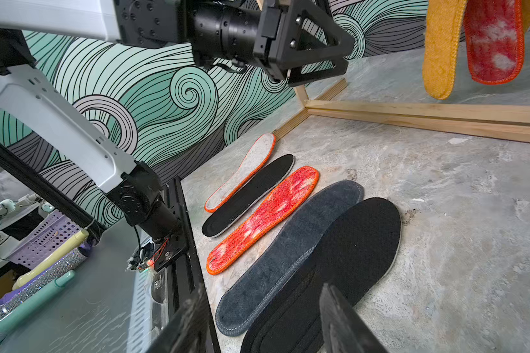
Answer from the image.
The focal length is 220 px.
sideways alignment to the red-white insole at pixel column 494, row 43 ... 30.5 cm right
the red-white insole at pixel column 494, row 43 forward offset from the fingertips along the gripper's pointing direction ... 27.5 cm
